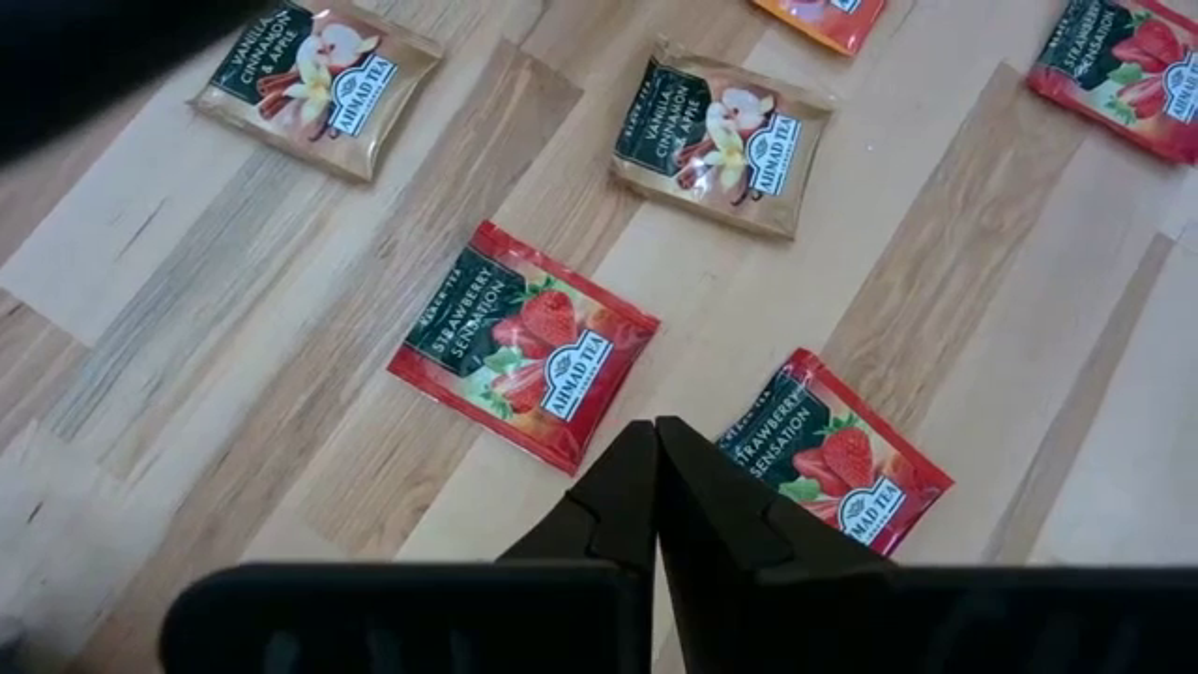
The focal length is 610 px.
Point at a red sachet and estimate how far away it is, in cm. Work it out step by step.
Pixel: (526, 339)
Edges: (435, 294), (613, 398)
Size in pixels = √((613 − 435)² + (398 − 294)²) = 206 px
Physical size ≈ 7.5 cm
Distance from the camera = focal length × physical size ÷ size in pixels = 610 × 7.5 ÷ 206 = 22.2 cm
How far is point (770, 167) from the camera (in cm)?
23.3
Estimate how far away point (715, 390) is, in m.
0.226
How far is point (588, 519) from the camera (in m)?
0.069
